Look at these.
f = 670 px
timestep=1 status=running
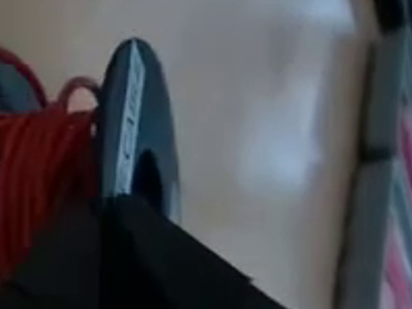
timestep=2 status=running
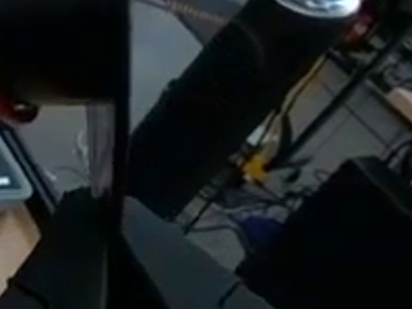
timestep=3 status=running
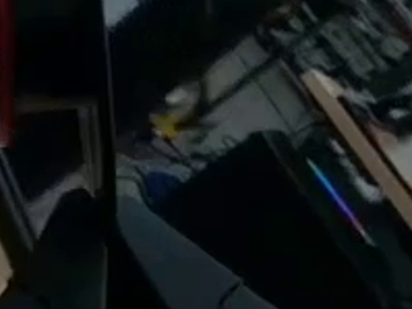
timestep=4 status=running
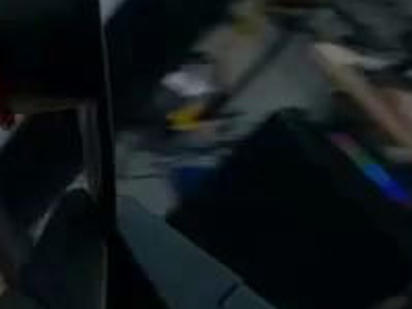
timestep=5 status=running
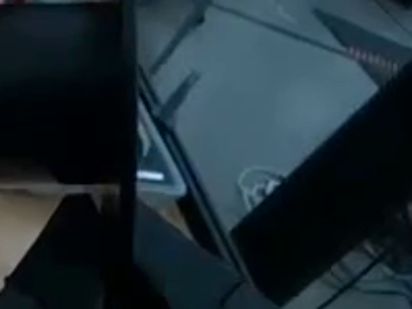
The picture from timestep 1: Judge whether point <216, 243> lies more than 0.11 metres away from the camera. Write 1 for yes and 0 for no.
1
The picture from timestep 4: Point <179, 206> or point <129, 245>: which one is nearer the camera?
point <129, 245>
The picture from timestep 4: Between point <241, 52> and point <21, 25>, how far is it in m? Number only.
2.955
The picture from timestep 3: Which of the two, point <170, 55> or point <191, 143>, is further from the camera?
point <191, 143>
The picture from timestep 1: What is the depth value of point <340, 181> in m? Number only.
0.442
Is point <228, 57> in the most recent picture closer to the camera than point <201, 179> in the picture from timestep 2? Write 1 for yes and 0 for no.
0
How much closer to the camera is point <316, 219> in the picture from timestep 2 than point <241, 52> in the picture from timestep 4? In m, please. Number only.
0.936
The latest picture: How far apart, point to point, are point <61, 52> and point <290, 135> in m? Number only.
2.817
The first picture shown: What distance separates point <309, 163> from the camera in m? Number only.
0.383
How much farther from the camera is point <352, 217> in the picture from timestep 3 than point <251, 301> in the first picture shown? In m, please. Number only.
2.234
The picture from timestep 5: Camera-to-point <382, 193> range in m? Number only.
1.020
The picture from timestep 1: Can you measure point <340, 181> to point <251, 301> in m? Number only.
0.376
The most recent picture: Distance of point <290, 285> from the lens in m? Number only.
1.125
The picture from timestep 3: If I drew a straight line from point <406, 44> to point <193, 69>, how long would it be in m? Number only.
4.008
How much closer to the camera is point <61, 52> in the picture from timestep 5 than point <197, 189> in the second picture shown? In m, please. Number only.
1.004
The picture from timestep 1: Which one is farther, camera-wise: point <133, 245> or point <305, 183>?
point <305, 183>
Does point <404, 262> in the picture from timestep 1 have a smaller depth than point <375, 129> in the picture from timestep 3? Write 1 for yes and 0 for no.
1
